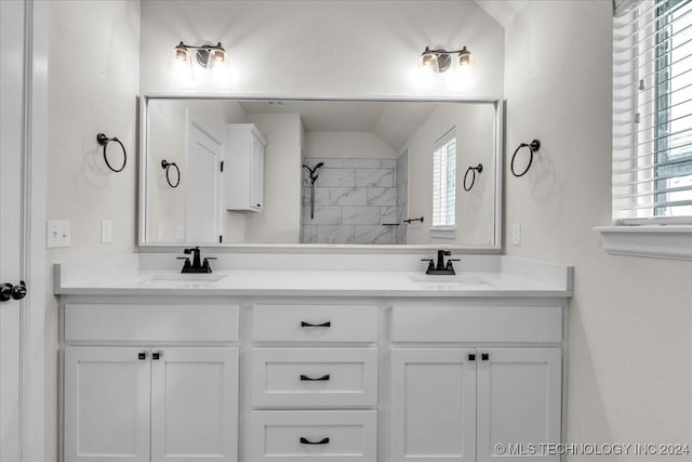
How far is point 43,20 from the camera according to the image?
55.9 inches

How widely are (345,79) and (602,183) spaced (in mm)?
1395

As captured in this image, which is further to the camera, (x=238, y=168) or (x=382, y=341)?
(x=238, y=168)

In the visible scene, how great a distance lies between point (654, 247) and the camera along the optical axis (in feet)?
3.68

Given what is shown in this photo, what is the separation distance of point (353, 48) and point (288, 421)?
75.2 inches

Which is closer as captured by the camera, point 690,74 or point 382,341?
point 690,74

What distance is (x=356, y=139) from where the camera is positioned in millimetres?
2139

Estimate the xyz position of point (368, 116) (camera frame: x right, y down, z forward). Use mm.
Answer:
(122, -631, 2148)

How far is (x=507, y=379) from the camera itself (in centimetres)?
158

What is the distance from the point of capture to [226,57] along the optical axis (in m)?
2.15

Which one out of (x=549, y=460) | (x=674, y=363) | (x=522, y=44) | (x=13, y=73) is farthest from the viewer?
(x=522, y=44)

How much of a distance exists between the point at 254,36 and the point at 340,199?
1.03 meters

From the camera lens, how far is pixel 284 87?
2178mm

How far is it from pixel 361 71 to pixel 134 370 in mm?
1831

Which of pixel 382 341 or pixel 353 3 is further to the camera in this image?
pixel 353 3

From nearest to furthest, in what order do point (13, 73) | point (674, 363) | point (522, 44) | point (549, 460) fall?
point (674, 363), point (13, 73), point (549, 460), point (522, 44)

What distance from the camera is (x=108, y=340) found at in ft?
5.10

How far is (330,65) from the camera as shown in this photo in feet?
7.17

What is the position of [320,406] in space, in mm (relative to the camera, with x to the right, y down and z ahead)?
(-102, 705, 1570)

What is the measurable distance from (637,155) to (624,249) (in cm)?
33

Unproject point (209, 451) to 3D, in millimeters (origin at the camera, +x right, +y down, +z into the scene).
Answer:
(-549, 885, 1565)

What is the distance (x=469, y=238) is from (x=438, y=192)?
316 mm

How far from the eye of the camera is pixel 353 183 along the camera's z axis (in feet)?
6.97
